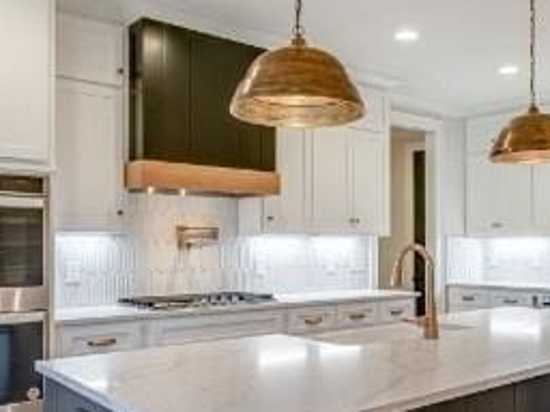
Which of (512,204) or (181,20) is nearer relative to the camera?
(181,20)

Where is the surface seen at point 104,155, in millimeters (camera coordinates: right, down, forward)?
(-973, -281, 3962)

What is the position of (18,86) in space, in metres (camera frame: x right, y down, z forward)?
(-1.22, -0.57, 3.38)

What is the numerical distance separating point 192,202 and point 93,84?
3.27ft

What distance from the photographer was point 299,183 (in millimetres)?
4751

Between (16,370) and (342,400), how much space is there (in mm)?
2242

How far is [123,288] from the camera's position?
4.21 meters

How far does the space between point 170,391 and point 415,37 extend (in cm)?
328

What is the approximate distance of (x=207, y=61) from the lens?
4.09 metres

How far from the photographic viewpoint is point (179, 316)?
3.74 meters

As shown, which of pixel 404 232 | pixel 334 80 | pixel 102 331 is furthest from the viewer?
pixel 404 232

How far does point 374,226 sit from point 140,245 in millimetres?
1893

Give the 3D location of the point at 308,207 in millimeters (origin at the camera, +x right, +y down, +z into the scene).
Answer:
(259, 16, 4780)

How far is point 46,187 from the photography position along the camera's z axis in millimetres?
3402

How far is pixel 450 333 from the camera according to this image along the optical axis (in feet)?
8.63

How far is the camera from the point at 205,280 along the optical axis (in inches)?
179

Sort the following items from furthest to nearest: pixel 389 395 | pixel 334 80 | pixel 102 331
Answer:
pixel 102 331 → pixel 334 80 → pixel 389 395

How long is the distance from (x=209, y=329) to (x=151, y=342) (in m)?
0.37

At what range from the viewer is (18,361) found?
3282mm

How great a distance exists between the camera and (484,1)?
11.7 ft

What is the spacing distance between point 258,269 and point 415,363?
113 inches

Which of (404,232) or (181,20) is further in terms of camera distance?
(404,232)

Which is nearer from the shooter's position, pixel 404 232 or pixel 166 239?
pixel 166 239
